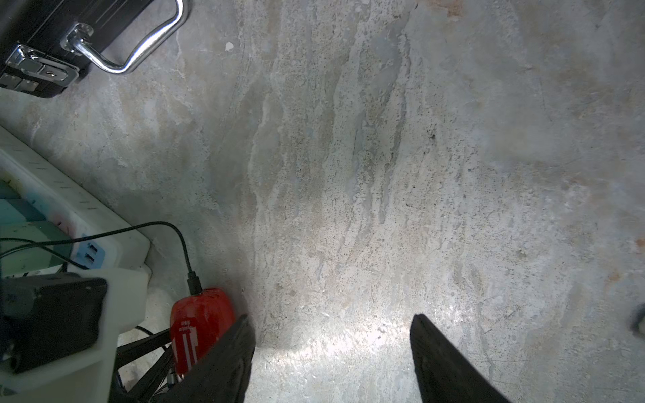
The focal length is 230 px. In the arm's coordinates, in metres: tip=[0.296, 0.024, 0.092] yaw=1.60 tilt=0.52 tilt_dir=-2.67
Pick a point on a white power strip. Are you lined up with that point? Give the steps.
White power strip: at (69, 209)
Where the gripper would land: (356, 265)
Error right in the picture ~ -0.275 m
Error up in the picture ~ 0.039 m
Picture right, in the arm's axes = (cos(yaw), sin(yaw)) = (cos(1.60), sin(1.60)) = (-0.029, 1.000)
Picture up, in the arm's axes = (-sin(yaw), cos(yaw)) = (-1.000, -0.029)
Move = error right * picture right + error up * picture up = -0.275 * (-0.029, 1.000) + 0.039 * (-1.000, -0.029) = (-0.031, -0.276) m
Target = tip + move = (0.296, 0.024) + (-0.031, -0.276) = (0.265, -0.252) m
Length of the move = sqrt((-0.031)**2 + (-0.276)**2) = 0.278 m
Lined up (within 0.02 m)? 0.278 >= 0.02, so no
